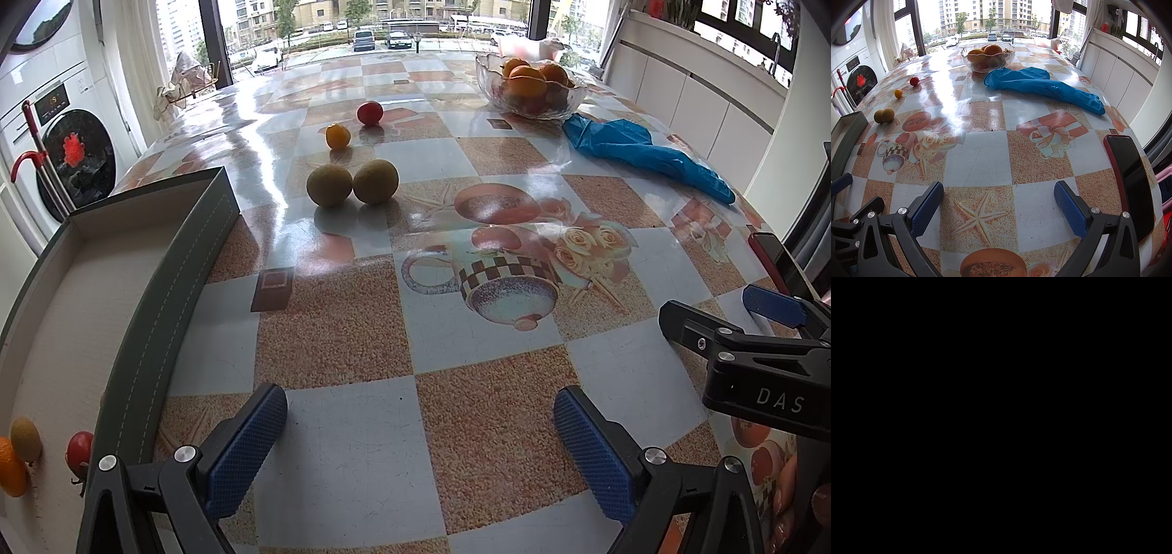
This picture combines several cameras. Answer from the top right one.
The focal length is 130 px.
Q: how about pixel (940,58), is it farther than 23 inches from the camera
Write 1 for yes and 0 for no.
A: 0
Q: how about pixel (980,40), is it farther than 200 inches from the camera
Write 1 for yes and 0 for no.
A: 0
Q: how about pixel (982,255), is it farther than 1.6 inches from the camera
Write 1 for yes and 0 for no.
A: 1
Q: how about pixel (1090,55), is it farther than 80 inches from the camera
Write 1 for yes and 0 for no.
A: 0
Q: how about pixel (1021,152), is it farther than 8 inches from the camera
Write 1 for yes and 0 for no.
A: 0
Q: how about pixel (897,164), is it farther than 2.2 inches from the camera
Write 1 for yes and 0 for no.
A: 1
